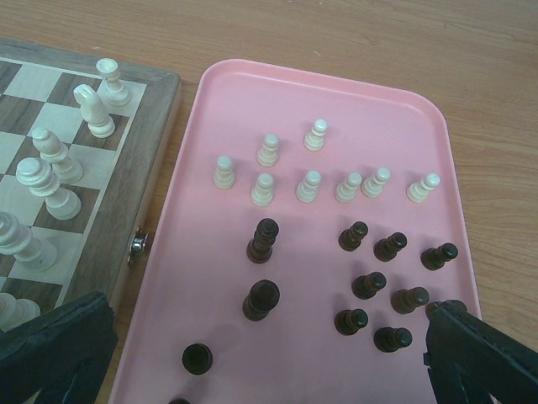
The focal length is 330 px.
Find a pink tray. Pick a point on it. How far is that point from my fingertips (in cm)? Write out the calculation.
Where the fingertips would meet: pixel (273, 318), depth ~ 9.5 cm
Pink tray: pixel (290, 357), depth ~ 20.1 cm
Ahead = object depth - fingertip depth = 20.1 - 9.5 = 10.6 cm
Right of the fingertips ~ 1.2 cm
Down from the fingertips ~ 6.1 cm
Distance = sqrt(ahead**2 + right**2 + down**2) = sqrt(10.6**2 + 1.2**2 + 6.1**2) = 12.3 cm
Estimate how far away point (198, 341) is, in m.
0.197
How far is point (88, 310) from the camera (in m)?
0.081
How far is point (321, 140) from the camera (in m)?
0.266
